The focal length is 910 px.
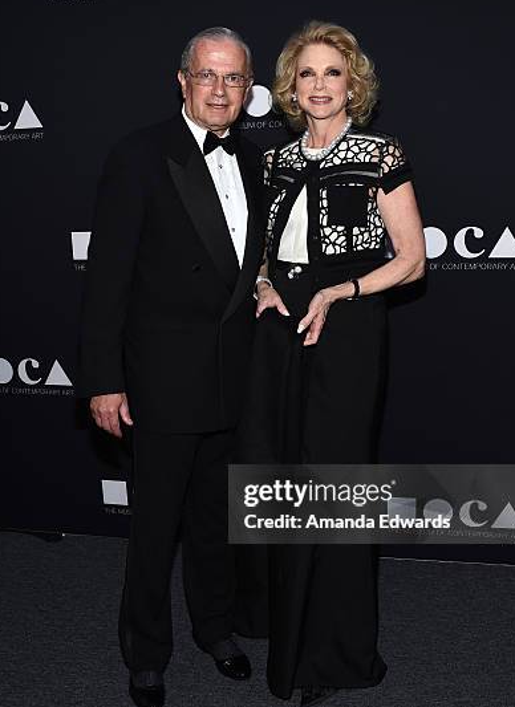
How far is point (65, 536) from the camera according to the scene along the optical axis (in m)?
4.45

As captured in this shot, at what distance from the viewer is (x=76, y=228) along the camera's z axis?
4147 millimetres

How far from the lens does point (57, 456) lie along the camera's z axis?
173 inches

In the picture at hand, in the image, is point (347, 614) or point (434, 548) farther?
point (434, 548)

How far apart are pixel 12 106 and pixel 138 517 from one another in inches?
87.9

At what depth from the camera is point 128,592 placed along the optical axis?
2876 mm

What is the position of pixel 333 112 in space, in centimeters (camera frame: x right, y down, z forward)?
(23, -71, 269)

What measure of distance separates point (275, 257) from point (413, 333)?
125 centimetres

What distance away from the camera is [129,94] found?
13.1 ft

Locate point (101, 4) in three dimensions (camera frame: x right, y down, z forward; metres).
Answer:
(-0.67, -1.51, 3.95)

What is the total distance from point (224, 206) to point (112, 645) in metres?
1.66

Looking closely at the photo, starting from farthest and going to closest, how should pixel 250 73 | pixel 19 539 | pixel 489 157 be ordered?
pixel 19 539 → pixel 489 157 → pixel 250 73

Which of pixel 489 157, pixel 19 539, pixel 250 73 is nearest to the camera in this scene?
pixel 250 73

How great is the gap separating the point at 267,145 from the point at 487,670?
88.3 inches

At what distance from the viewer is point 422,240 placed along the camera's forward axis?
270cm

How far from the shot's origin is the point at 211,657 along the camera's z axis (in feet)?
10.4

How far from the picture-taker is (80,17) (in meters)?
3.99

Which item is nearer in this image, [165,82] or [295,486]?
[295,486]

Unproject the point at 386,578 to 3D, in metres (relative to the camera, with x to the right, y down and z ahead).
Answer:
(0.55, 0.97, 3.86)

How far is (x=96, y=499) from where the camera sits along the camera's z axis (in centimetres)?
439

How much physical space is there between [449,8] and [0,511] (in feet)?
10.2

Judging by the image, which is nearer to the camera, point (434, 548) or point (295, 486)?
point (295, 486)

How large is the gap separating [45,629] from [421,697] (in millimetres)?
1428
